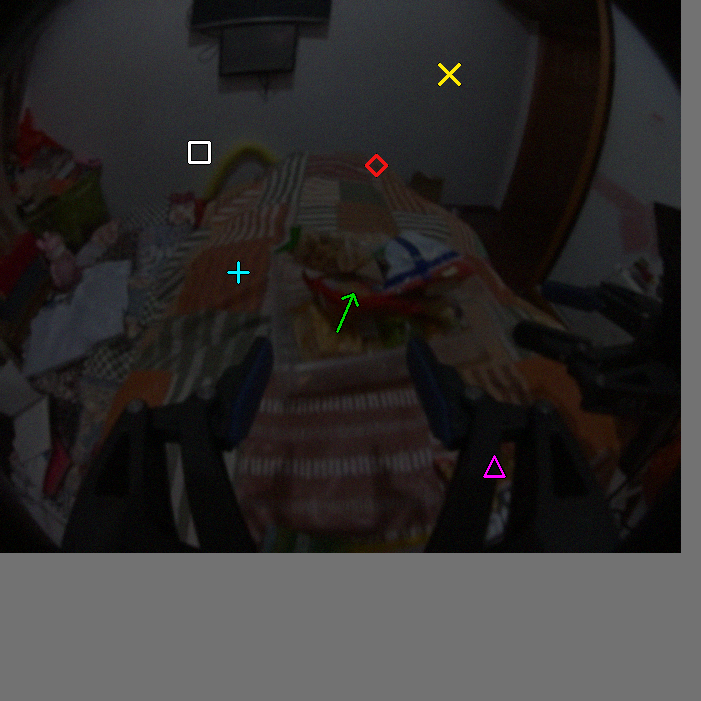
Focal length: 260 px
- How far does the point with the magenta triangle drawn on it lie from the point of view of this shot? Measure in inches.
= 1.6
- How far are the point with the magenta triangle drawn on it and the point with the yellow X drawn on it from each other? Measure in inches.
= 76.9
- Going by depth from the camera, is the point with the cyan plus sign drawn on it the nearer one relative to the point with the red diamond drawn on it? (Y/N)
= Y
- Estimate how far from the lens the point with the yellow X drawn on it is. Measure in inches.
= 49.2
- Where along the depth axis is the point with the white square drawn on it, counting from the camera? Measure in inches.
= 47.7
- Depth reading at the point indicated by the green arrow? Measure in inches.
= 9.7
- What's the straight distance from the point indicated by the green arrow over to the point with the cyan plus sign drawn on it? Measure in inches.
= 8.3
